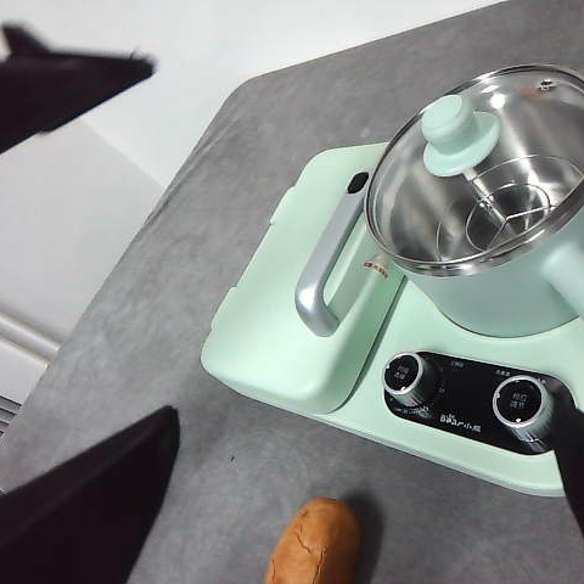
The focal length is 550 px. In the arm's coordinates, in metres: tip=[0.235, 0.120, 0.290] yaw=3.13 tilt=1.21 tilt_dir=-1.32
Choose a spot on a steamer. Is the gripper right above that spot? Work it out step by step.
Steamer: at (515, 298)
Going straight down, the gripper lands: right of the image
Offset right in the image ~ 0.000 m
Offset up in the image ~ 0.155 m
Image right, in the arm's axes = (cos(yaw), sin(yaw)) = (cos(3.13), sin(3.13)) = (-1.000, 0.012)
Image up, in the arm's axes = (-sin(yaw), cos(yaw)) = (-0.012, -1.000)
Move = offset right * image right + offset up * image up = 0.000 * (-1.000, 0.012) + 0.155 * (-0.012, -1.000) = (-0.002, -0.155) m
Target = tip + move = (0.235, 0.120) + (-0.002, -0.155) = (0.233, -0.035) m
Distance to move = sqrt((-0.002)**2 + (-0.155)**2) = 0.155 m
Lined up (within 0.02 m)? 0.155 >= 0.02, so no
